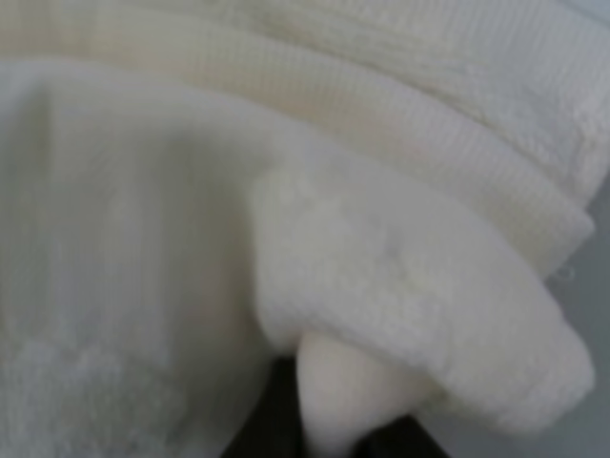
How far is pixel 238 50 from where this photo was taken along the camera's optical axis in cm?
10.2

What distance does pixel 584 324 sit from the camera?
0.399 feet

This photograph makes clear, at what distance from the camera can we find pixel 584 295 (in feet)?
0.392

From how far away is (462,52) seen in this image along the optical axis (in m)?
0.101

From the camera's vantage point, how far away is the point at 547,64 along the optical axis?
0.103m

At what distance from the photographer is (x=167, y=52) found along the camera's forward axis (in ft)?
0.342

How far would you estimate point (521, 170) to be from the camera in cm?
10.1

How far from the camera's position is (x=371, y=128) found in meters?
0.103

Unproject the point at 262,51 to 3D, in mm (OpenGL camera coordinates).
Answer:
(-8, 32, -102)

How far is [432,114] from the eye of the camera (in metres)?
0.101
